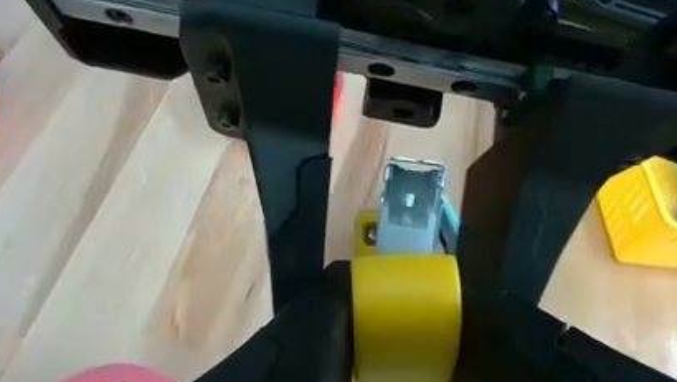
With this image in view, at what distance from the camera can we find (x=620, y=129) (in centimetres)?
10.3

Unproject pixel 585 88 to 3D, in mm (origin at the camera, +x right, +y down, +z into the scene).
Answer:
(47, -19, 100)

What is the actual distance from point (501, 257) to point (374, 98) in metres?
0.059

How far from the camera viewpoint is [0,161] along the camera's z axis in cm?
26.7

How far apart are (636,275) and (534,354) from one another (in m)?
0.266

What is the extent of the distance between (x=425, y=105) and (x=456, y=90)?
0.68 inches

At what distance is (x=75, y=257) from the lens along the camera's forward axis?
0.805ft

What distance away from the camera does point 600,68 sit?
0.123 metres

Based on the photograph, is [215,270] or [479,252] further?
[215,270]

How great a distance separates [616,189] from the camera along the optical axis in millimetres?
293

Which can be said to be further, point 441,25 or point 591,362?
point 441,25

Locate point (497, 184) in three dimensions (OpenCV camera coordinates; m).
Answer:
(0.036, -0.002, 0.122)

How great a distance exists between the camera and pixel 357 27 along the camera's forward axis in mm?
122

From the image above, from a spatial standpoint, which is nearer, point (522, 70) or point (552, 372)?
point (552, 372)

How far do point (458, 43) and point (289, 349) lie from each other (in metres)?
0.082

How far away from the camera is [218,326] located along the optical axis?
0.239 meters

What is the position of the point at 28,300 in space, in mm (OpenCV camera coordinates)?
(-131, 46, 231)

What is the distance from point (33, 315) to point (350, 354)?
19.1 cm

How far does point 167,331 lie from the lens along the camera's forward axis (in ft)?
0.768

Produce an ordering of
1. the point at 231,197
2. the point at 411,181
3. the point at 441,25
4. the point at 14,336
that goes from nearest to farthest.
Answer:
the point at 411,181 → the point at 441,25 → the point at 14,336 → the point at 231,197

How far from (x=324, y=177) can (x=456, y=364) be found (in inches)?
1.70

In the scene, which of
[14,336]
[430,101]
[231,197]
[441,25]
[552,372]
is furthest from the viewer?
[231,197]

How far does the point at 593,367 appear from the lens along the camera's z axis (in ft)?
0.213
